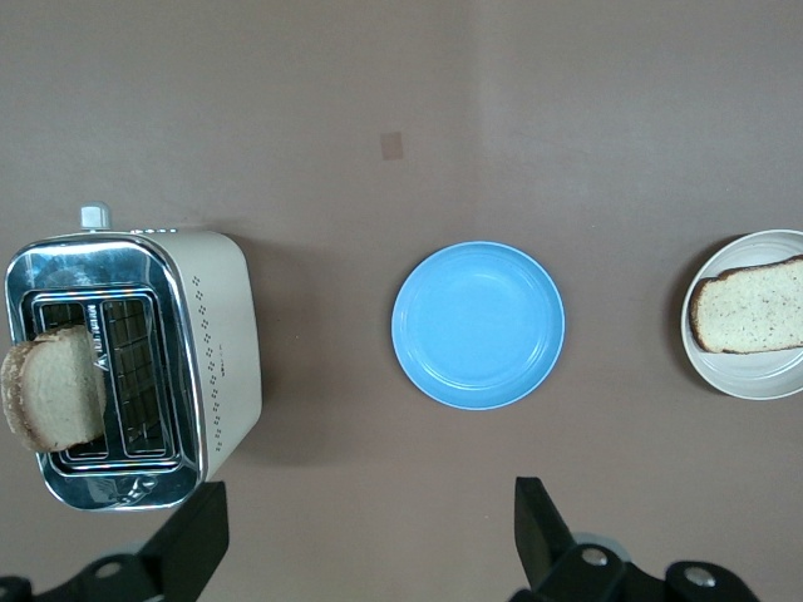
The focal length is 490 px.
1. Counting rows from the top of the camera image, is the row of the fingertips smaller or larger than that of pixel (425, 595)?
Smaller
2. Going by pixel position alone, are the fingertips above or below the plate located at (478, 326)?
Below
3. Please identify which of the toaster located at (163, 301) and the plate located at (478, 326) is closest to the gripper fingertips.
The toaster
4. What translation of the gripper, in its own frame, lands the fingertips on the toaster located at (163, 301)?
Left: 19.1 cm, then up: 4.5 cm, then forward: 24.1 cm
